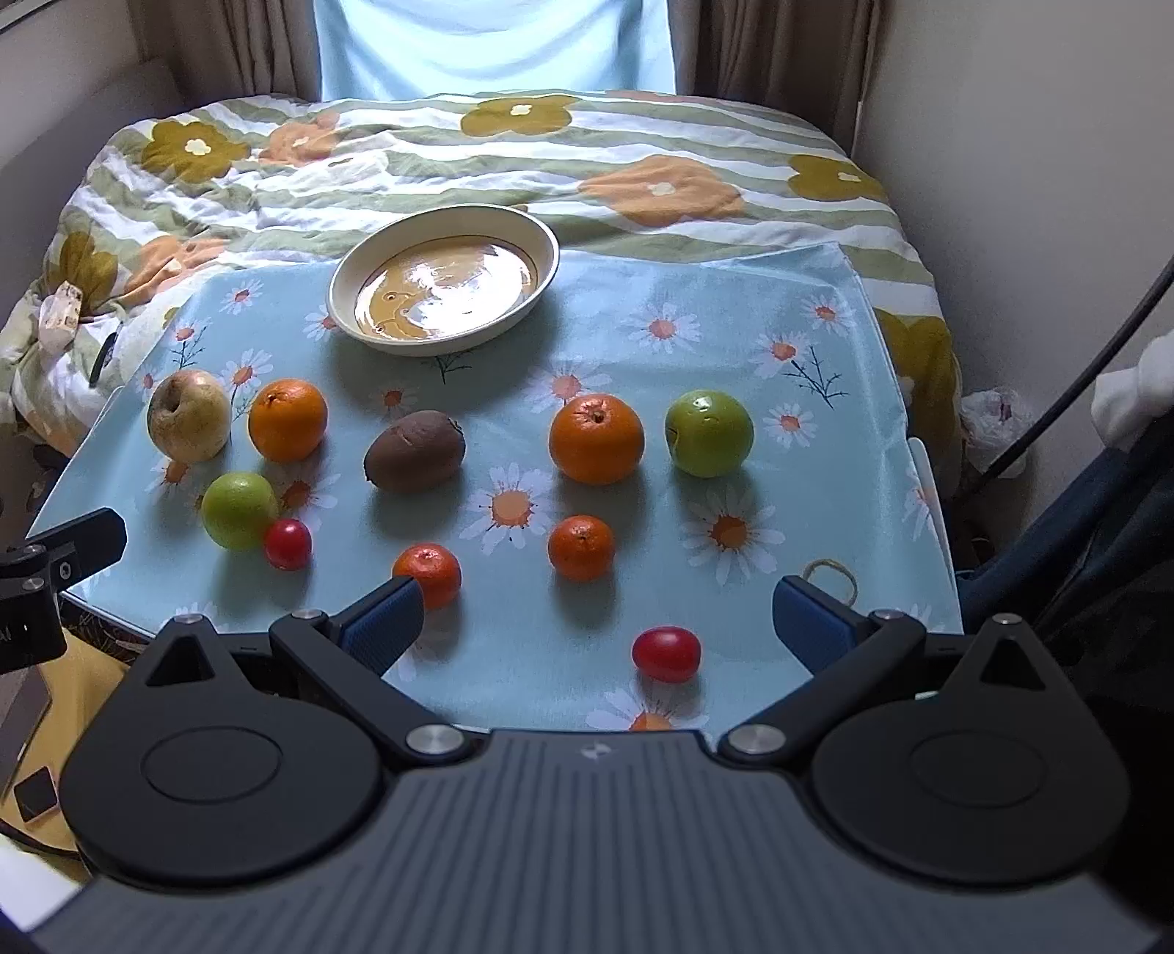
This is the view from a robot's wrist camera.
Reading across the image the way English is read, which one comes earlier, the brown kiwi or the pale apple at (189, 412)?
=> the pale apple
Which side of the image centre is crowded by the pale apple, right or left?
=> left
